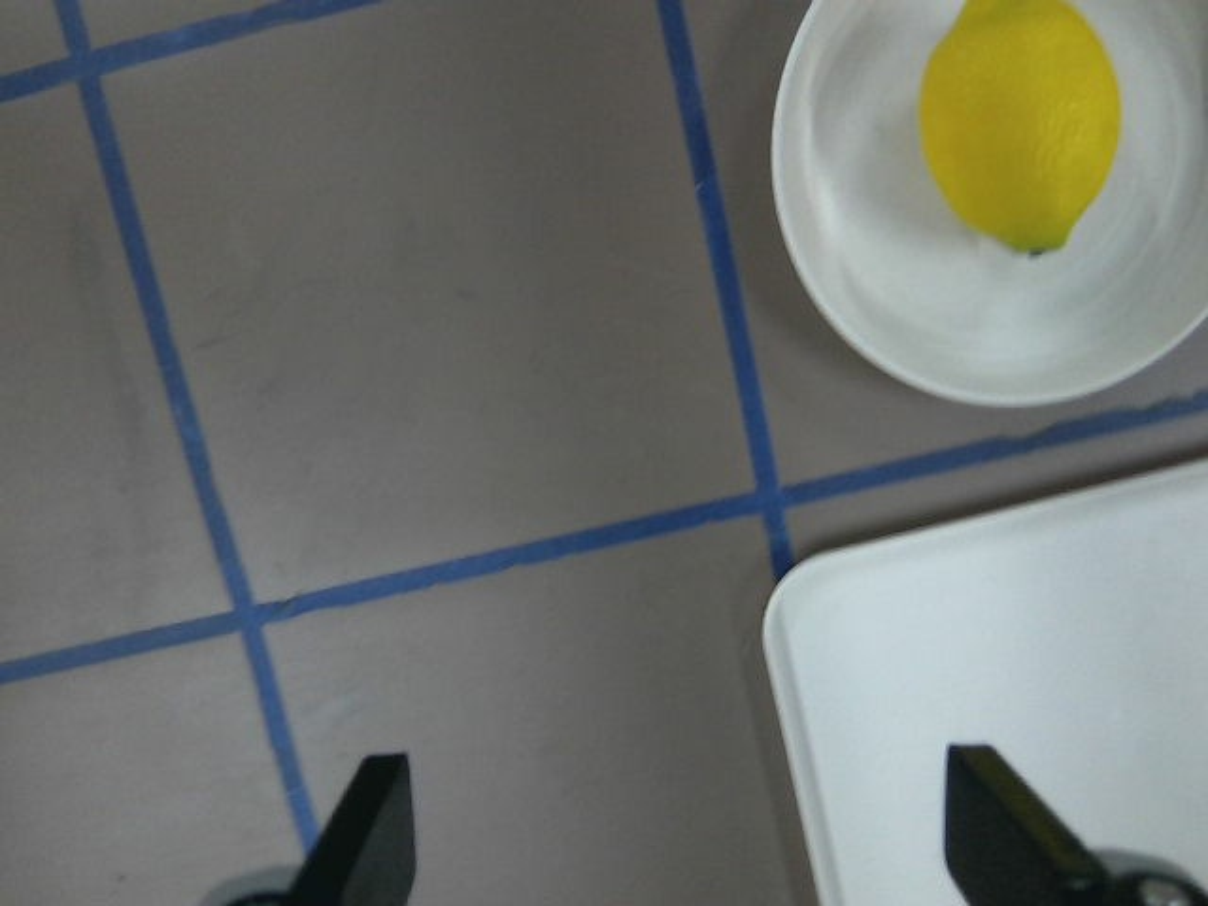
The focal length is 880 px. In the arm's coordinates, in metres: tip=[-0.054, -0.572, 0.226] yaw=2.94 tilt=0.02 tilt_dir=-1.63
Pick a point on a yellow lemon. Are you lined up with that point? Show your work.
Yellow lemon: pixel (1022, 93)
Spot straight below the gripper: (638, 538)
Gap right in the picture ≈ 0.132 m
Gap up in the picture ≈ 0.164 m
Picture right, in the arm's axes = (cos(yaw), sin(yaw)) = (cos(2.94), sin(2.94)) = (-0.980, 0.200)
Picture up, in the arm's axes = (-sin(yaw), cos(yaw)) = (-0.200, -0.980)
Move = gap right · picture right + gap up · picture up = 0.132 · (-0.980, 0.200) + 0.164 · (-0.200, -0.980) = (-0.162, -0.134) m
Goal = tip + move = (-0.054, -0.572) + (-0.162, -0.134) = (-0.216, -0.706) m
Distance to move = √((-0.162)² + (-0.134)²) = 0.210 m
Lined up (within 0.02 m)? 0.210 ≥ 0.02, so no
